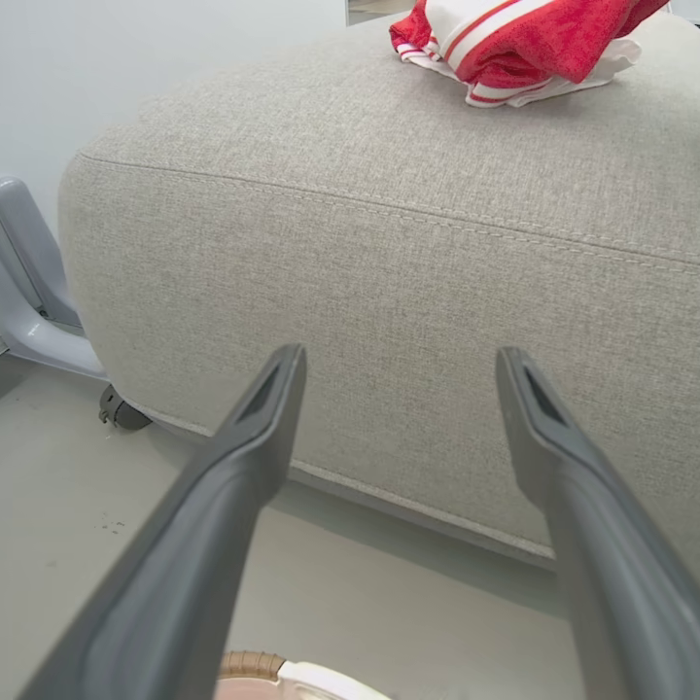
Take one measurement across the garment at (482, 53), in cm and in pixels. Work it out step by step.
Real size ≈ 16.3 cm
Endpoints: (398, 53), (639, 53)
Size in pixels = 639 − 398 = 241 px
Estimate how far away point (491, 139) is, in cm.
26.6
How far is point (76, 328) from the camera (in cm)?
58.4
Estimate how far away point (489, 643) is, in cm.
38.0
